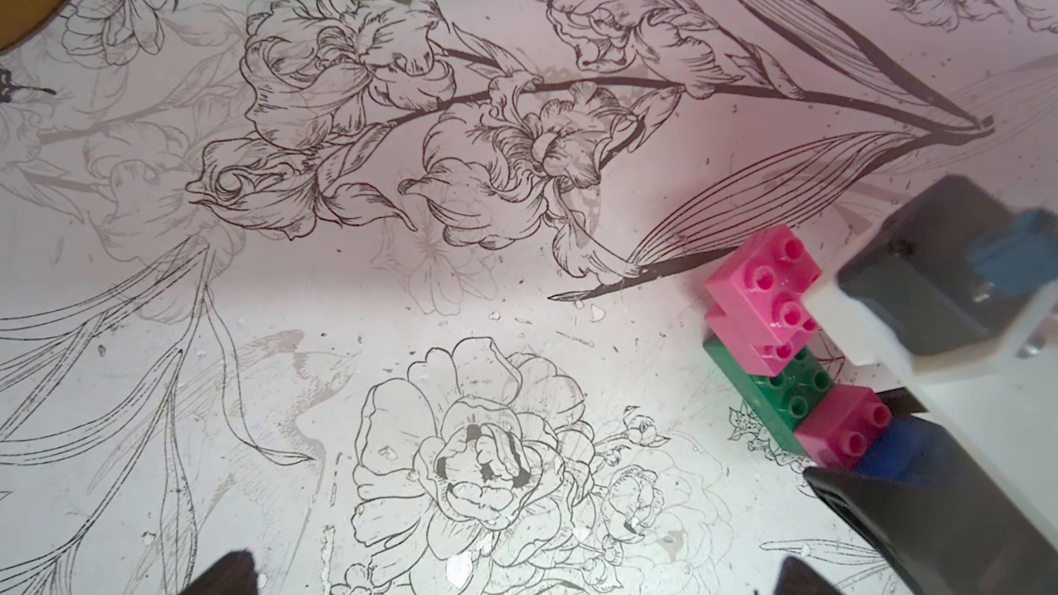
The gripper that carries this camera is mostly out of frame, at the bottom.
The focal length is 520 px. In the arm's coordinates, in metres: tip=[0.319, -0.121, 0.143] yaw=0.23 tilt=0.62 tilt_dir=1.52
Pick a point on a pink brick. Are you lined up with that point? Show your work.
Pink brick: at (845, 421)
Going straight down, the gripper lands at: (456, 457)
Offset right in the picture: about 0.154 m
Offset up in the picture: about 0.015 m
Picture right, in the arm's axes = (cos(yaw), sin(yaw)) = (cos(0.23), sin(0.23)) = (0.974, 0.228)
Picture up, in the arm's axes = (-sin(yaw), cos(yaw)) = (-0.228, 0.974)
Move = offset right * picture right + offset up * picture up = 0.154 * (0.974, 0.228) + 0.015 * (-0.228, 0.974) = (0.147, 0.050) m
Target = tip + move = (0.319, -0.121) + (0.147, 0.050) = (0.466, -0.071) m
Length of the move = sqrt(0.147^2 + 0.050^2) = 0.155 m
Lined up (within 0.02 m)? 0.155 >= 0.02, so no
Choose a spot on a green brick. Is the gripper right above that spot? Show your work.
Green brick: at (717, 351)
Going straight down, the gripper lands at: (456, 457)
Offset right in the picture: about 0.119 m
Offset up in the picture: about 0.042 m
Picture right, in the arm's axes = (cos(yaw), sin(yaw)) = (cos(0.23), sin(0.23)) = (0.974, 0.228)
Picture up, in the arm's axes = (-sin(yaw), cos(yaw)) = (-0.228, 0.974)
Move = offset right * picture right + offset up * picture up = 0.119 * (0.974, 0.228) + 0.042 * (-0.228, 0.974) = (0.106, 0.068) m
Target = tip + move = (0.319, -0.121) + (0.106, 0.068) = (0.425, -0.053) m
Length of the move = sqrt(0.106^2 + 0.068^2) = 0.126 m
Lined up (within 0.02 m)? 0.126 >= 0.02, so no
